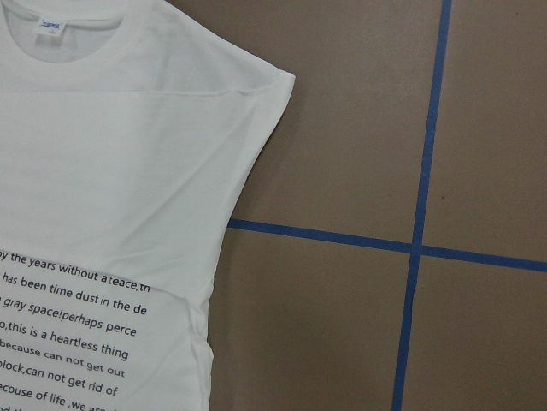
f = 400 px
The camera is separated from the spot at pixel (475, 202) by 408 mm.
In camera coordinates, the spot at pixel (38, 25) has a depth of 440 mm.
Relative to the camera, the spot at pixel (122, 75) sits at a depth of 432 mm.
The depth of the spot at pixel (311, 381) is 401 mm.
